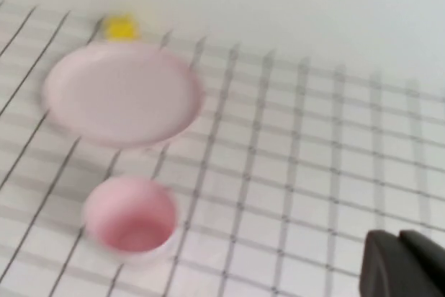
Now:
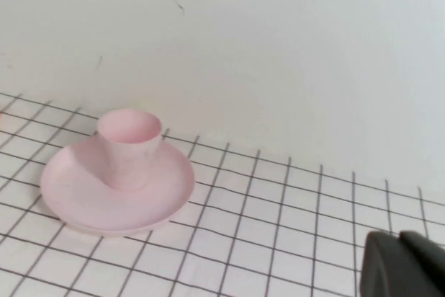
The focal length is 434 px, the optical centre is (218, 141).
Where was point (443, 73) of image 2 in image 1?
out of view
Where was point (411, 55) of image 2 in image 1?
out of view
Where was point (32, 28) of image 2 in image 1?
out of view
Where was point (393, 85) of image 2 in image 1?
out of view
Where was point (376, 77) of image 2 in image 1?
out of view
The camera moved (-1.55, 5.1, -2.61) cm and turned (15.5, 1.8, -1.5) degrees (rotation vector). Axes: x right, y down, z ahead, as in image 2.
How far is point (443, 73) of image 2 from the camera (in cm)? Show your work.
Same point in image 1: out of view, so can't triangulate
Depth by eye: about 56.2 cm
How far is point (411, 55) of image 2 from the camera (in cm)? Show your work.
Same point in image 1: out of view, so can't triangulate
Depth by eye: about 55.5 cm
